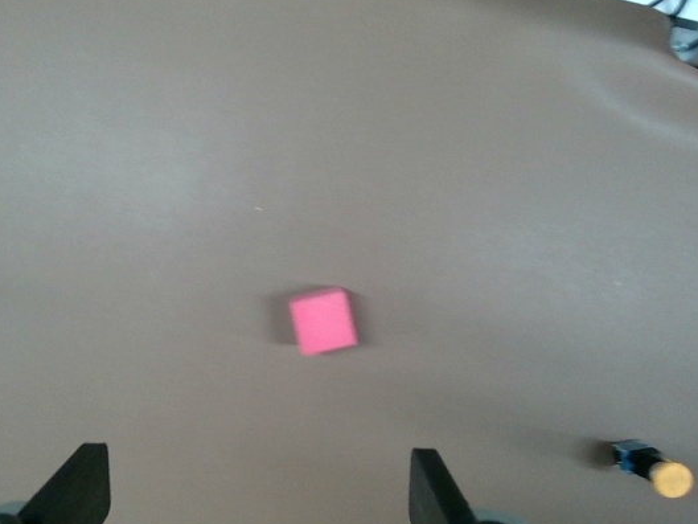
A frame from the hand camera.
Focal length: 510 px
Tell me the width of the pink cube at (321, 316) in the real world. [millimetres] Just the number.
61

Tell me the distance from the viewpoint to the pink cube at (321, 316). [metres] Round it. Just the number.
0.55

